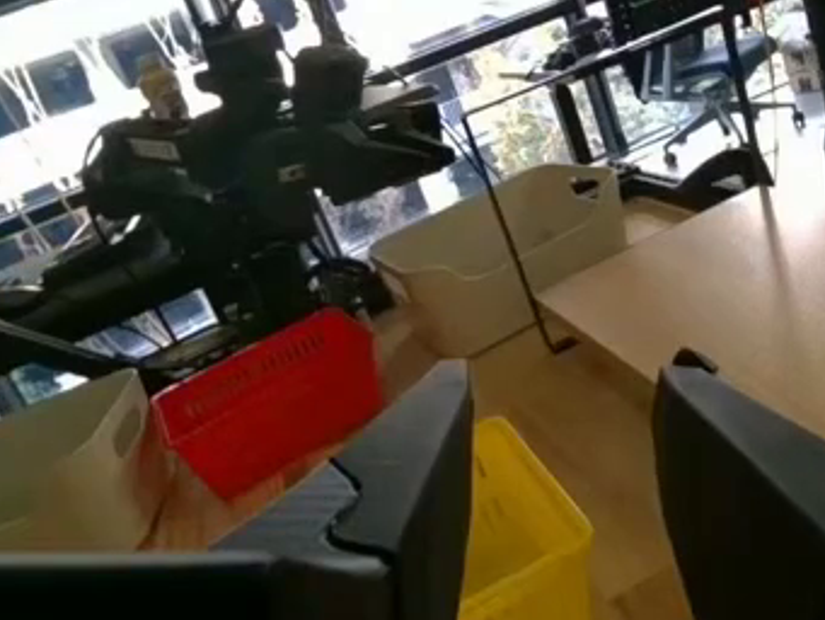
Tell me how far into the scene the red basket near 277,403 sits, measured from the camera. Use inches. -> About 20.7 in.
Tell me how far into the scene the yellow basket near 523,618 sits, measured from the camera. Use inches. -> About 11.5 in.
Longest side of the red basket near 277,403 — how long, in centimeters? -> That's around 14.1 cm.
